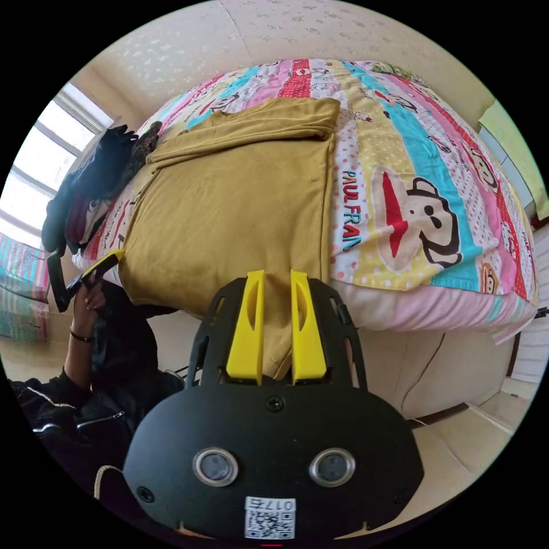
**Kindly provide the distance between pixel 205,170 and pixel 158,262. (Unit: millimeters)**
217

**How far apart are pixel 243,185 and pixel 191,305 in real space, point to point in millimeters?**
227

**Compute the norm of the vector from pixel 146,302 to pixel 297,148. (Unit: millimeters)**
471

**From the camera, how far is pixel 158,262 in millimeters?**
250

